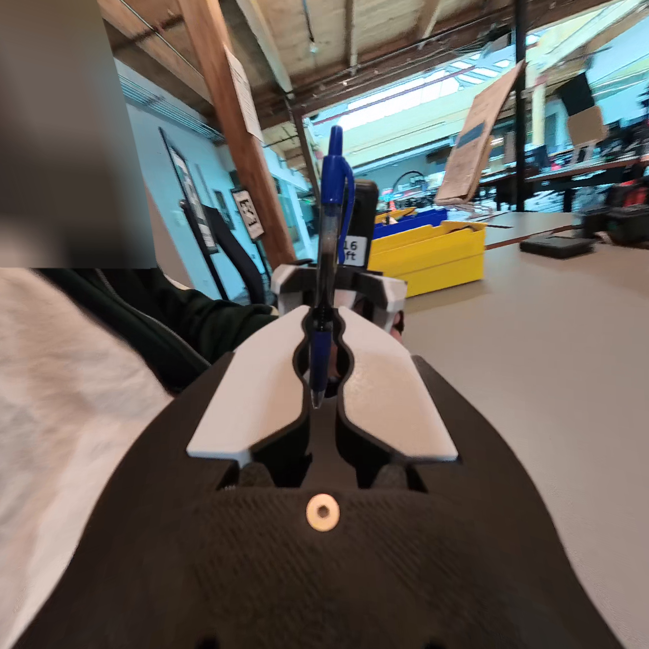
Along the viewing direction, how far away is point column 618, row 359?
~25.2 cm.
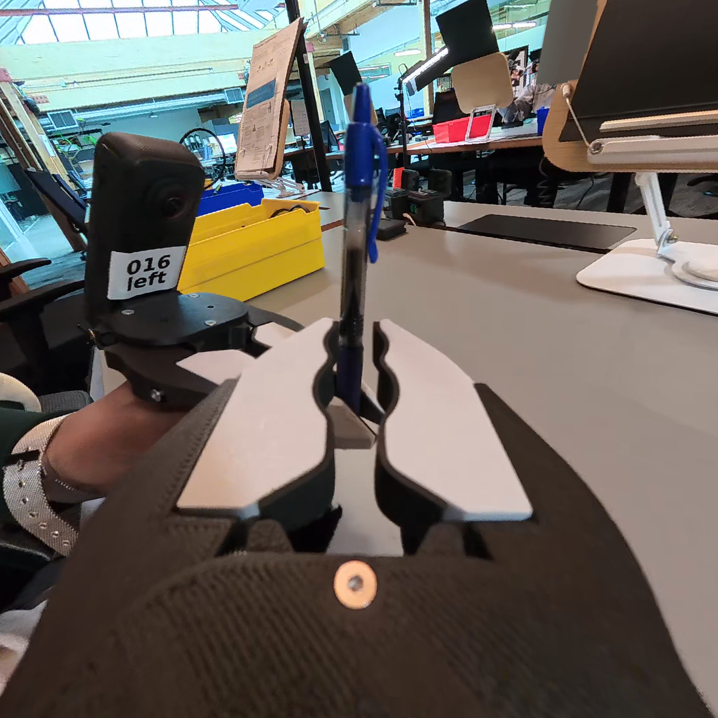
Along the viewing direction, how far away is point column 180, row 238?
~18.7 cm.
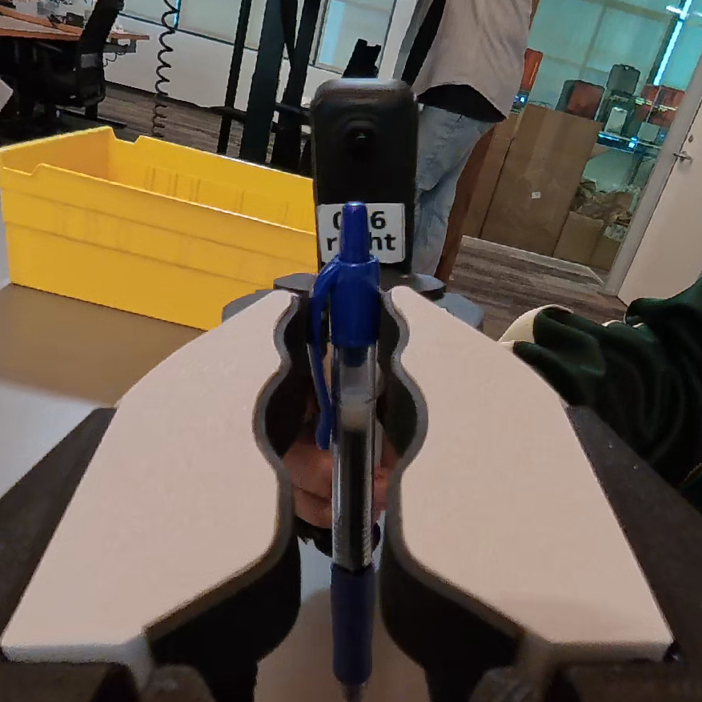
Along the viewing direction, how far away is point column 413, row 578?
~7.1 cm.
